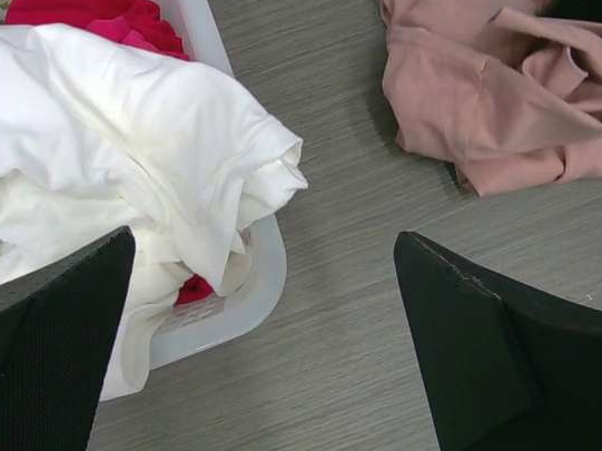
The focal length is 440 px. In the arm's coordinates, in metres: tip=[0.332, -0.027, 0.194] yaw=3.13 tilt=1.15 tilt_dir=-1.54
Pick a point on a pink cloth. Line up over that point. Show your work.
Pink cloth: at (513, 95)
Going straight down, the gripper lands at: (285, 261)
Error right in the picture ~ 0.134 m
Error up in the picture ~ 0.096 m
Picture right, in the arm's axes = (cos(yaw), sin(yaw)) = (cos(3.13), sin(3.13)) = (-1.000, 0.012)
Picture up, in the arm's axes = (-sin(yaw), cos(yaw)) = (-0.012, -1.000)
Move = error right * picture right + error up * picture up = 0.134 * (-1.000, 0.012) + 0.096 * (-0.012, -1.000) = (-0.135, -0.094) m
Target = tip + move = (0.332, -0.027) + (-0.135, -0.094) = (0.197, -0.121) m
Length of the move = sqrt((-0.135)**2 + (-0.094)**2) = 0.165 m
Lined up to begin with (within 0.02 m)? 0.165 >= 0.02, so no
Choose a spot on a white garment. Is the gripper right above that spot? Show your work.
White garment: at (62, 134)
Going straight down, the gripper lands at: (285, 261)
Error right in the picture ~ -0.100 m
Error up in the picture ~ 0.057 m
Picture right, in the arm's axes = (cos(yaw), sin(yaw)) = (cos(3.13), sin(3.13)) = (-1.000, 0.012)
Picture up, in the arm's axes = (-sin(yaw), cos(yaw)) = (-0.012, -1.000)
Move = error right * picture right + error up * picture up = -0.100 * (-1.000, 0.012) + 0.057 * (-0.012, -1.000) = (0.099, -0.058) m
Target = tip + move = (0.332, -0.027) + (0.099, -0.058) = (0.431, -0.085) m
Length of the move = sqrt(0.099**2 + (-0.058)**2) = 0.115 m
Lined up (within 0.02 m)? 0.115 >= 0.02, so no
